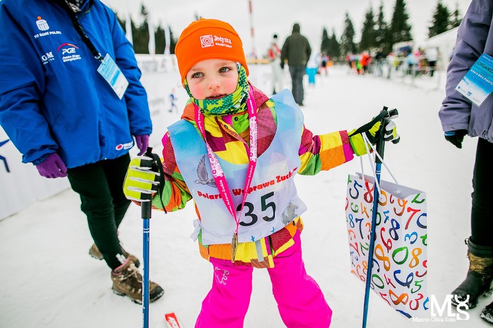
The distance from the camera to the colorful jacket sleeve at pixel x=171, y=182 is 36.9 in.
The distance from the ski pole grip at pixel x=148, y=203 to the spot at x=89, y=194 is 18.8 in.
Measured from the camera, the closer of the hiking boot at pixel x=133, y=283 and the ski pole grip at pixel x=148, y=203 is the ski pole grip.
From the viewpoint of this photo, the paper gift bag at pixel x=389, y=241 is 35.2 in away.
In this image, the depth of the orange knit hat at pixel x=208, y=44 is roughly 34.1 in.
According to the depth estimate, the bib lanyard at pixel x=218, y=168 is 33.3 in from the camera.
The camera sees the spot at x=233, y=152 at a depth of 34.4 in.
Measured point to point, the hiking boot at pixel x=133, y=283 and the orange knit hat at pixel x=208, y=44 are 38.1 in apart.
